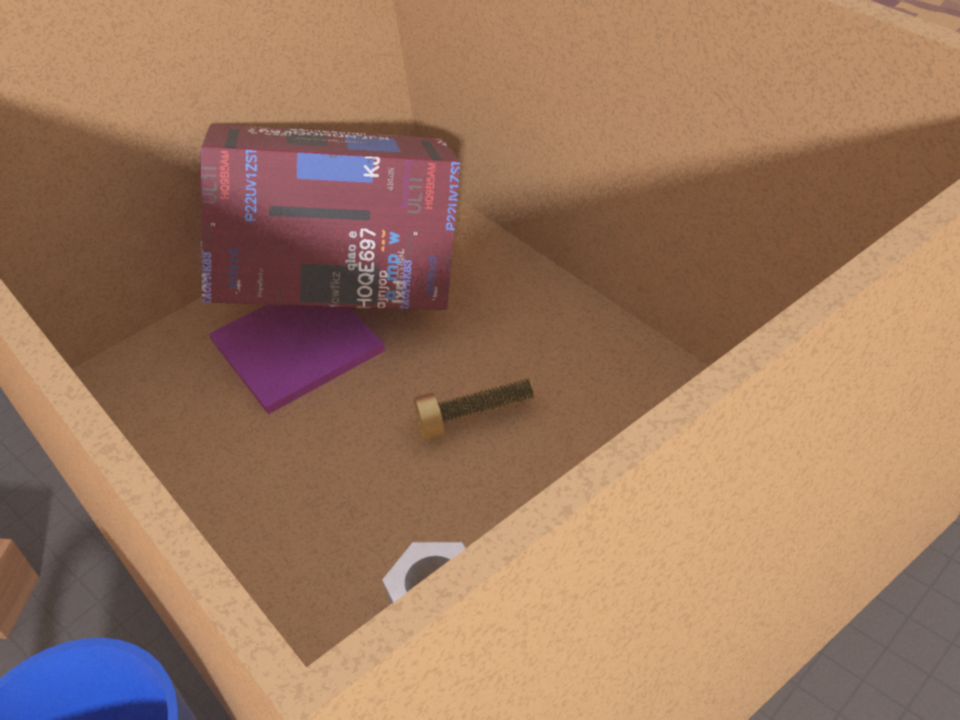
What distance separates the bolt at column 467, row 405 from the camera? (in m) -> 0.526 m.
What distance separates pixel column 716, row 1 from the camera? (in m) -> 0.412 m.
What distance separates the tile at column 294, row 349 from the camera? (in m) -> 0.580 m.
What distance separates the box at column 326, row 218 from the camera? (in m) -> 0.535 m.
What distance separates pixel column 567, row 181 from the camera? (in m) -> 0.562 m.
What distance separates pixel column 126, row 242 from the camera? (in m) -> 0.576 m.
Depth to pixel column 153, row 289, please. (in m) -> 0.604 m.
